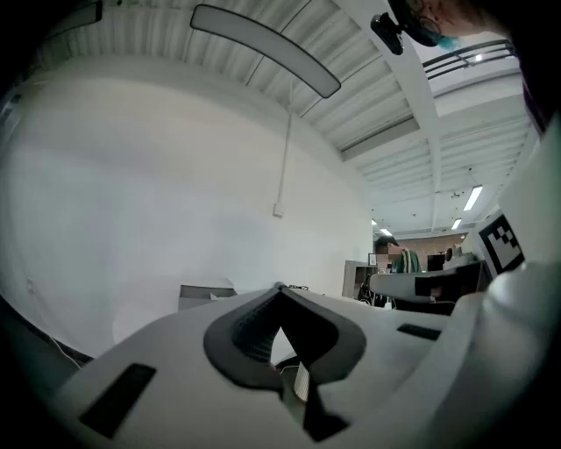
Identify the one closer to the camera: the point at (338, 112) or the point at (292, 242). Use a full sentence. Of the point at (338, 112) and the point at (292, 242), the one in front from the camera's view is the point at (292, 242).
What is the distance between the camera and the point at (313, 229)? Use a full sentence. From the lens, the point at (313, 229) is about 3.9 ft away.
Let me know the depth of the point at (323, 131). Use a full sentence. Along the camera's viewing axis, the point at (323, 131) is 5.0 ft out.
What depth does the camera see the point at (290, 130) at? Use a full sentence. The depth of the point at (290, 130) is 3.9 ft.
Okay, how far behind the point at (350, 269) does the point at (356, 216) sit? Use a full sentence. The range offset of the point at (356, 216) beyond the point at (350, 269) is 1.2 ft.
